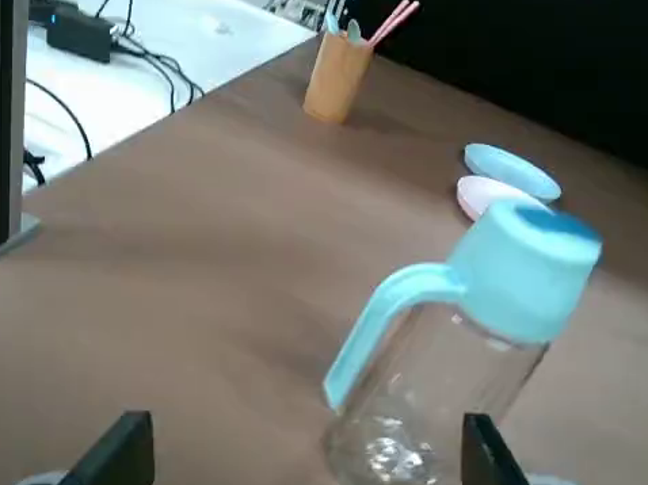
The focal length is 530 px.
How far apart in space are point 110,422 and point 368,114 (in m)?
0.761

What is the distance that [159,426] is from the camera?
323mm

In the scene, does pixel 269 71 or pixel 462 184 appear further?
pixel 269 71

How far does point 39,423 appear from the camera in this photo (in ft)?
0.985

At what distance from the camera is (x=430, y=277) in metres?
0.249

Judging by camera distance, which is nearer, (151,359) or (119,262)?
(151,359)

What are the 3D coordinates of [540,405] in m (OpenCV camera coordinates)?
(0.191, 0.144, 0.455)

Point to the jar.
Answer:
(426, 426)

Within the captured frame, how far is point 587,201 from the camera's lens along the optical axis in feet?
3.236

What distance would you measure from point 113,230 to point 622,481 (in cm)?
47.1

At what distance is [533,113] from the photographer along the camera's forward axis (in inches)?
54.06

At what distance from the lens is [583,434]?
44.1 cm

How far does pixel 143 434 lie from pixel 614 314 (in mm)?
654

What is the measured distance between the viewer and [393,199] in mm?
700

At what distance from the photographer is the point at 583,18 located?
1.240 meters

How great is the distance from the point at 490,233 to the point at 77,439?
0.252 meters

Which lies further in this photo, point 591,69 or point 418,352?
point 591,69

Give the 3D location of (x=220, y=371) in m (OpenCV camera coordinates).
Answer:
(-0.073, 0.092, 0.373)
